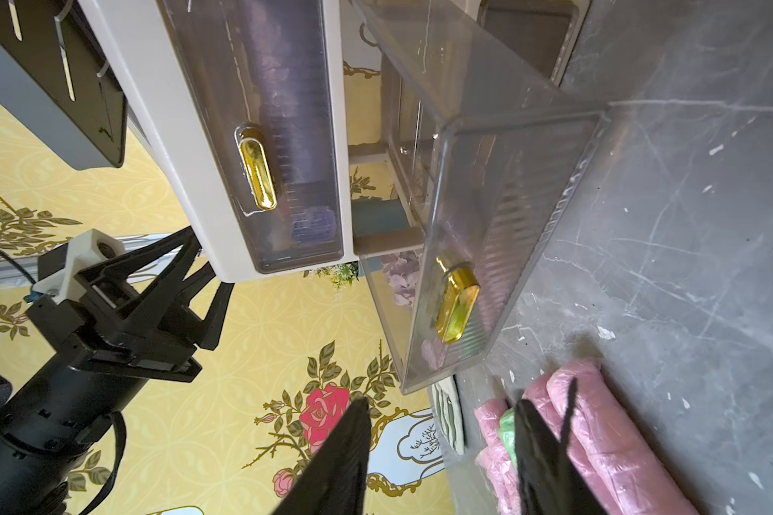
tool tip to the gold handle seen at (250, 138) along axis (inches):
5
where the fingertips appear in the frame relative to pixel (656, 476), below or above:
above
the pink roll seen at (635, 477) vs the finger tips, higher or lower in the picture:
lower
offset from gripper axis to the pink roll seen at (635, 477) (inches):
right: 5, then down: 5
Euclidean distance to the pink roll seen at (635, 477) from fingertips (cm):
18
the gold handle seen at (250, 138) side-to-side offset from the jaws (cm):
left: 11
